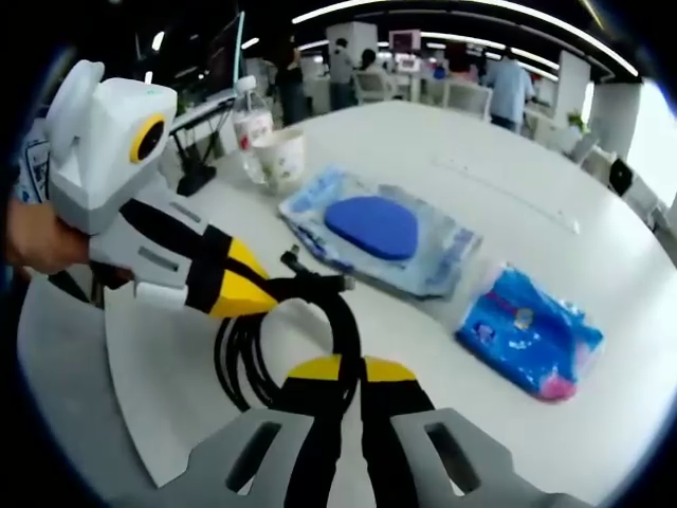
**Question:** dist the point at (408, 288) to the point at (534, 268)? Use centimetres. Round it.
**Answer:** Approximately 16 cm

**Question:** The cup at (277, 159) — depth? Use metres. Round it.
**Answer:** Approximately 0.25 m

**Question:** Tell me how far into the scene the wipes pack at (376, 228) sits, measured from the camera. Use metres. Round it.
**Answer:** Approximately 0.22 m

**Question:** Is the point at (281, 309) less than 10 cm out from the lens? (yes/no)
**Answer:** No

